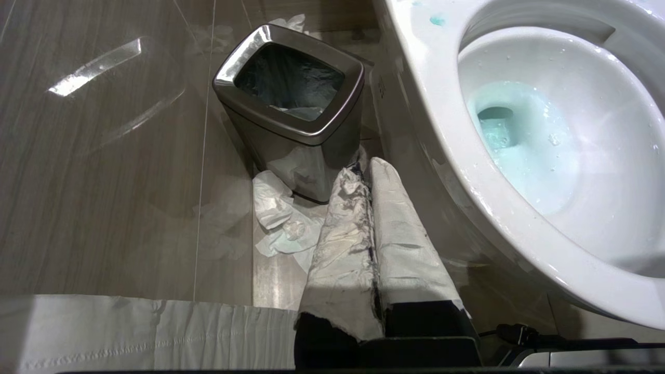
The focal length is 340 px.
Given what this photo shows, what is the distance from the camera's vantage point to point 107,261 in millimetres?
275

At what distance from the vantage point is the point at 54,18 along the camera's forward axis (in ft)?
0.82

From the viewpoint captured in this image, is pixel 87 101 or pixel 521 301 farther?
pixel 521 301

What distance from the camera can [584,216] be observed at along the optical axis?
477 mm

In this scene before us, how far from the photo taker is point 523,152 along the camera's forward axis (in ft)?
1.85

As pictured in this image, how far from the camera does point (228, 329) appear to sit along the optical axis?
297mm

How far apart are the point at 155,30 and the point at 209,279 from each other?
33.0cm

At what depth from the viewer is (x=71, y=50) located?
264 millimetres

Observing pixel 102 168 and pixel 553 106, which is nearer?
pixel 102 168

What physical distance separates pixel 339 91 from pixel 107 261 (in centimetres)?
40.8

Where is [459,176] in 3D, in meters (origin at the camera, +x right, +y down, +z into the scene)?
(0.129, -0.013, 0.352)

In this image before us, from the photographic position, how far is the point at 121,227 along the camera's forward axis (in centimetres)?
30.0

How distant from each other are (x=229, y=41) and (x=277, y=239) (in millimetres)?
449

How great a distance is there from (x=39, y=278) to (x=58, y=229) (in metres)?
0.03

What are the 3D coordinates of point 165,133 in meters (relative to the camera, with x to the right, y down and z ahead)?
(-0.201, -0.066, 0.402)

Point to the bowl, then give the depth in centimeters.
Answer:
(467, 171), 35.2 centimeters

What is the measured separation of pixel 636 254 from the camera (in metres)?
0.41

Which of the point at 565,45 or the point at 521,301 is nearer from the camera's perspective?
the point at 565,45
